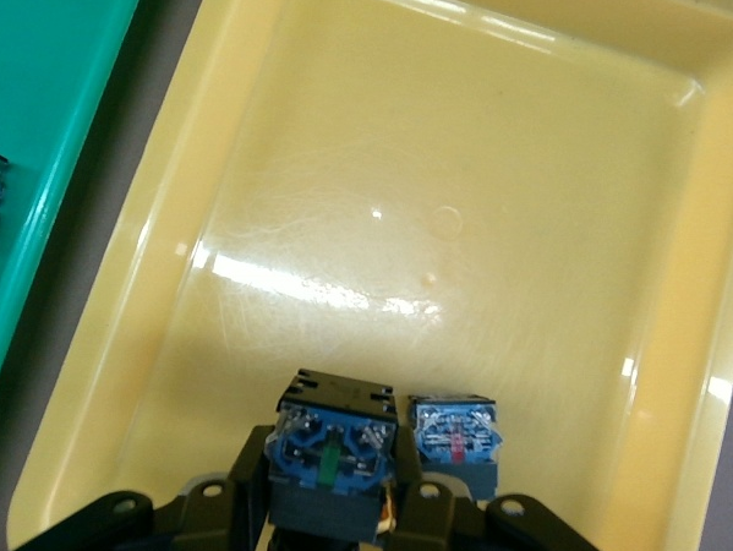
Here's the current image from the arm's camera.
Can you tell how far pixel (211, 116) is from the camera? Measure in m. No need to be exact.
0.21 metres
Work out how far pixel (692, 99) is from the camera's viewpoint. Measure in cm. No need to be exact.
24 centimetres
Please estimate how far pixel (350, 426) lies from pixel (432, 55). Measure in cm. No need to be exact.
19 centimetres
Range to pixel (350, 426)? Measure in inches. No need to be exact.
5 inches
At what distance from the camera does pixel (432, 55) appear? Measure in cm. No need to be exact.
24 centimetres
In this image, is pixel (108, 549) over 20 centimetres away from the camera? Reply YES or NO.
NO
